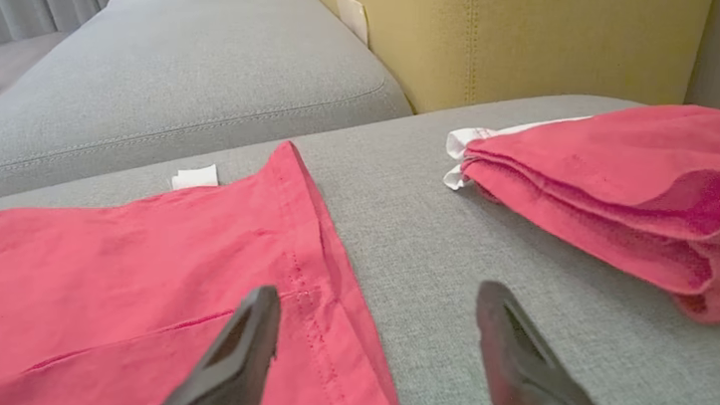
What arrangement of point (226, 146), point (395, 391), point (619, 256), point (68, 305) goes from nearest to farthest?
point (395, 391), point (619, 256), point (68, 305), point (226, 146)

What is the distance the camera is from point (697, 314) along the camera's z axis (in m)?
0.17

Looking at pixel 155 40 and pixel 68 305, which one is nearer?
pixel 68 305

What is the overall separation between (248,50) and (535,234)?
55.4 centimetres

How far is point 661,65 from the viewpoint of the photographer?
0.56 metres

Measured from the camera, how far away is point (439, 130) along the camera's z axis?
36.1cm

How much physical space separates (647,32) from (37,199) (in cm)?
58.6

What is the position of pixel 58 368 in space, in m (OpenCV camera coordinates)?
(-0.108, 0.059, 0.171)

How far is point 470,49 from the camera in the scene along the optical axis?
52.1 cm

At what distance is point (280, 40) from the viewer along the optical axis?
728mm

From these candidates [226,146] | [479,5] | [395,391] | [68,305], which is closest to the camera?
[395,391]

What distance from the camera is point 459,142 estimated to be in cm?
26.3

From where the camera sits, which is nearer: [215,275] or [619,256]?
[619,256]

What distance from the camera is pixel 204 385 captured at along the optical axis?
7.6 cm

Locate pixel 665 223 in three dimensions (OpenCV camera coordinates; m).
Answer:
(0.104, 0.007, 0.164)

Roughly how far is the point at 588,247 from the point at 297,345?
4.59 inches

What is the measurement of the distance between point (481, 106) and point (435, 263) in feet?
0.77

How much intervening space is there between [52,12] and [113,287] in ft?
12.47

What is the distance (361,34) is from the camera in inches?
34.22

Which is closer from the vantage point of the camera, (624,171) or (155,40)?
(624,171)

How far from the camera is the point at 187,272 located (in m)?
0.21

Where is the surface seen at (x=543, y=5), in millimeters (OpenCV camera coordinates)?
(176, -188, 488)

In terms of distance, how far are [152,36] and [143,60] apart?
0.476 feet
